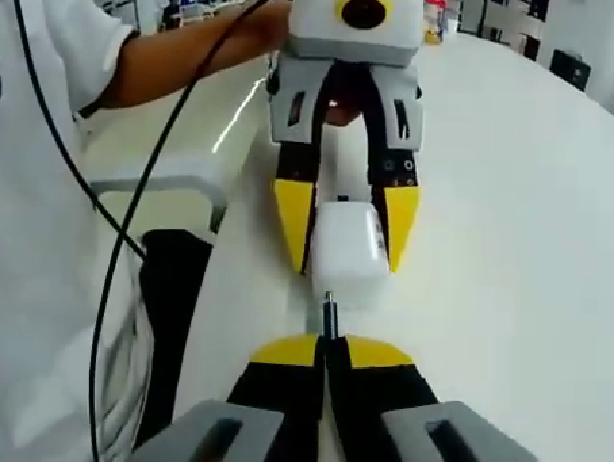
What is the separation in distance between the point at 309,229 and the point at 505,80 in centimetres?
72.6

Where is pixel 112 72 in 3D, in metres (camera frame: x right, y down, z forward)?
(-0.205, -0.156, 0.209)

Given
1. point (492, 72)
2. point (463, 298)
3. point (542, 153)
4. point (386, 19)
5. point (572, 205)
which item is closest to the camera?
point (386, 19)

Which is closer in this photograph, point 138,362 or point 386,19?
point 386,19

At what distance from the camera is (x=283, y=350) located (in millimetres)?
98

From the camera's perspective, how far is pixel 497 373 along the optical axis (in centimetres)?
11.7

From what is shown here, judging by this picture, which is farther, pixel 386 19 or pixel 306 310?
pixel 306 310

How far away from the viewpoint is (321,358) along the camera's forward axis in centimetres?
10.0

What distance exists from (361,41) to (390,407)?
14.4 centimetres

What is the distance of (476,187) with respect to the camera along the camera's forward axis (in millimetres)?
221

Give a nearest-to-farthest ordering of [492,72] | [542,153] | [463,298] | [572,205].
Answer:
[463,298] < [572,205] < [542,153] < [492,72]

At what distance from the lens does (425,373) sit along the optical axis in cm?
12.4

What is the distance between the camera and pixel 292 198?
15.4 centimetres

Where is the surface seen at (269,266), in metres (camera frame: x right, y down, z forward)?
(-0.023, 0.021, 0.172)

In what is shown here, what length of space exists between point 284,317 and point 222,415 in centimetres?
9.2

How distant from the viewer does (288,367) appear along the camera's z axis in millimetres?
86

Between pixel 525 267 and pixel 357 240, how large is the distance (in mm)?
135

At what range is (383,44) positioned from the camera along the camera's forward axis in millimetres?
110

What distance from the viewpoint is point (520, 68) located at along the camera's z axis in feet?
2.360

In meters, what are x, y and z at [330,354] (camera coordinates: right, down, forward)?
(0.010, 0.055, 0.119)

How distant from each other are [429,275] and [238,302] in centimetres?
11.5

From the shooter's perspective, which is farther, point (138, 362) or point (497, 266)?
point (138, 362)

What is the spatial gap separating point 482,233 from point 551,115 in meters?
0.479
